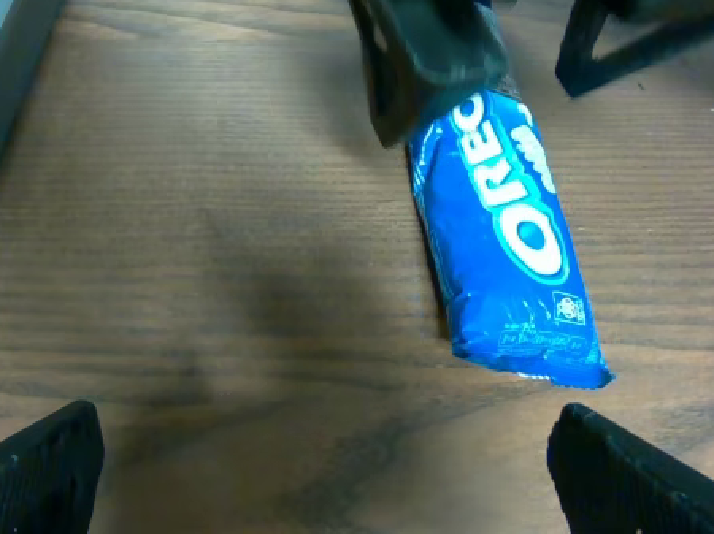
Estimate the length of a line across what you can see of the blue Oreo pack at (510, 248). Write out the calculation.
Physical span ~ 4.9 cm
Edges: (436, 271), (566, 231)
Apparent span = sqrt((566 - 436)**2 + (271 - 231)**2) = 136 px
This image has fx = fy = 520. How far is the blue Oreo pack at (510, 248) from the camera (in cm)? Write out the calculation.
Depth = focal length * physical span / apparent span = 520 * 4.9 / 136 = 18.7 cm
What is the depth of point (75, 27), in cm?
25.4
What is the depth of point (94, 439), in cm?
9.5
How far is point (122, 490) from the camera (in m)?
0.161
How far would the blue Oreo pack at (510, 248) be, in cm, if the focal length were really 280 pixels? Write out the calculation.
Depth = focal length * physical span / apparent span = 280 * 4.9 / 136 = 10.1 cm
